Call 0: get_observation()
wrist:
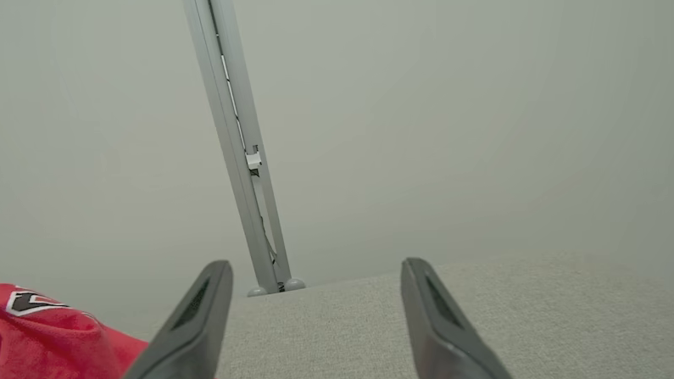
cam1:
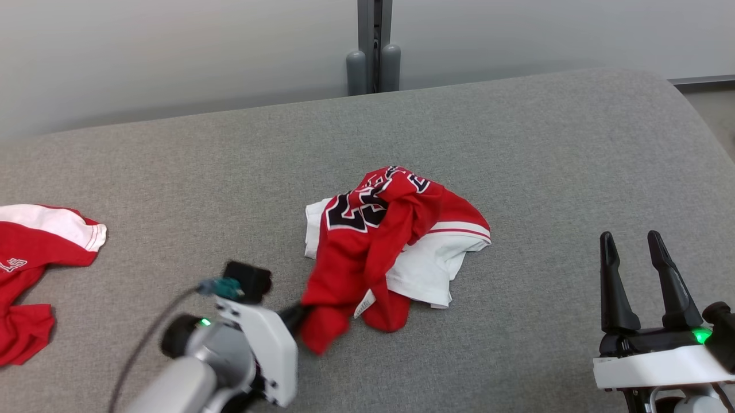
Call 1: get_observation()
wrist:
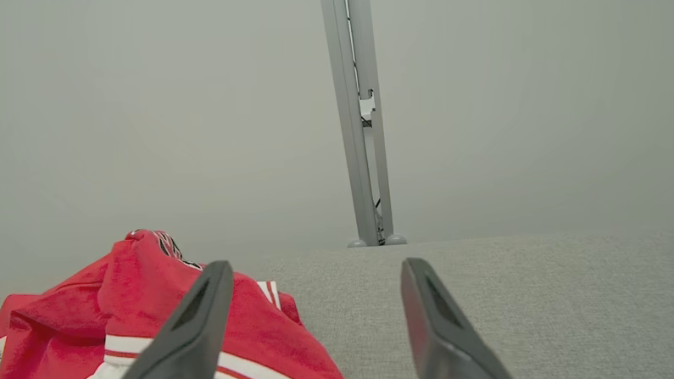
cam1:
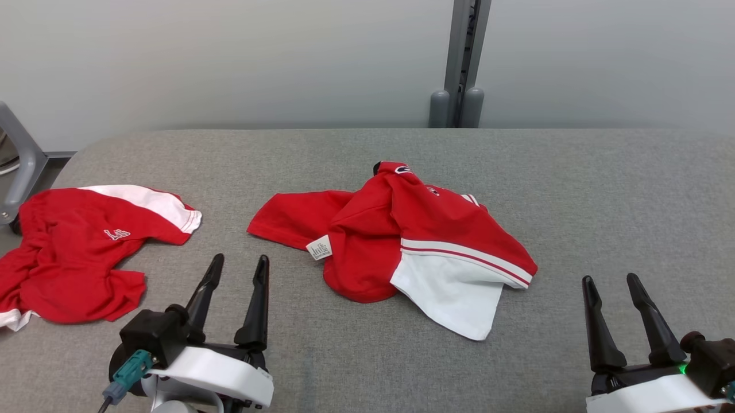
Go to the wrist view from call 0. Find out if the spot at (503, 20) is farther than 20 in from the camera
yes
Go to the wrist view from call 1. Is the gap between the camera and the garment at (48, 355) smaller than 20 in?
yes
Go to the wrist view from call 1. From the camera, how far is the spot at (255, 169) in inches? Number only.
30.0
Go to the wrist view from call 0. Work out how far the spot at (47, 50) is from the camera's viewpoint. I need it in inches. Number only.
25.6
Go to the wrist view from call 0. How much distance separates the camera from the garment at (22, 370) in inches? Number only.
7.0
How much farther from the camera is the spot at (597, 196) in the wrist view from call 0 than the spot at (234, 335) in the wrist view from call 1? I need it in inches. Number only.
21.2
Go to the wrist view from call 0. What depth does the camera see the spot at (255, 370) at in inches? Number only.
13.1
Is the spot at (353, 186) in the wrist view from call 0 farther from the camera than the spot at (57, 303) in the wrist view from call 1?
yes
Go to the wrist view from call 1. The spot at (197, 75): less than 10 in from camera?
no
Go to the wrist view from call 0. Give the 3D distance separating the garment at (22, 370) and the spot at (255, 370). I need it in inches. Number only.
7.4
